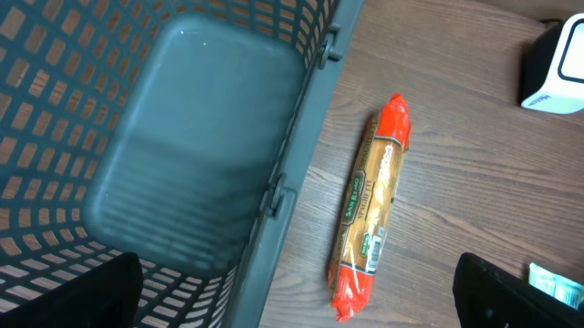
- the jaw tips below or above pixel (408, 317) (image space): above
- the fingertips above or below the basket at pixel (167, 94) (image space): below
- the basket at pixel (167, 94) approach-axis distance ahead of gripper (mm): 370
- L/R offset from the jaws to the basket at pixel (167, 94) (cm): left 18.9
